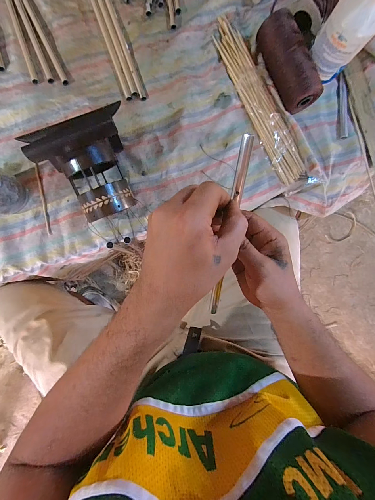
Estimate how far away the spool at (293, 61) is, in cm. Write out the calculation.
Opposite edges: (279, 8), (299, 112)
True span ≈ 18.8 cm
Span in pixels = √((299 - 279)² + (112 - 8)²) = 106 px
Focal length ≈ 240 px
Depth = focal length · true span / span in pixels = 240 · 18.8 / 106 = 42.6 cm
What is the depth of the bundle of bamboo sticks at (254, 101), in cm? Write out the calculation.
Opposite edges: (218, 21), (297, 182)
True span ≈ 33.5 cm
Span in pixels = √((297 - 218)² + (182 - 21)²) = 179 px
Depth = focal length · true span / span in pixels = 240 · 33.5 / 179 = 44.9 cm
